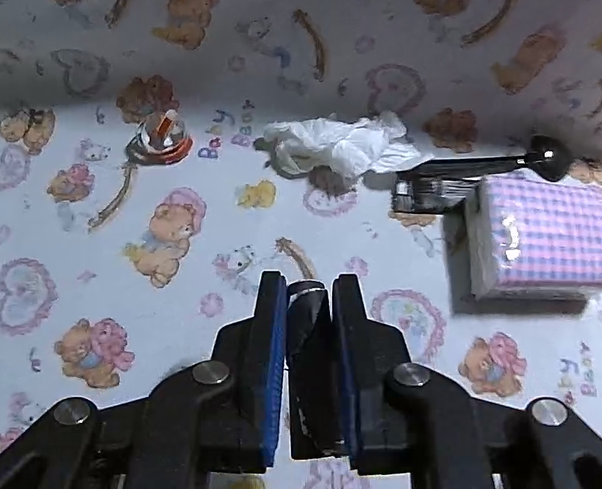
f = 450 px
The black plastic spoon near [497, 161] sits 231 millimetres from the camera.
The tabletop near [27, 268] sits 181 millimetres from the camera.
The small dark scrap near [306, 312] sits 113 millimetres from the camera.
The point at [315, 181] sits 218 millimetres from the camera.
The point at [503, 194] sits 188 millimetres from the camera.
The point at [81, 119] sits 218 millimetres from the camera.
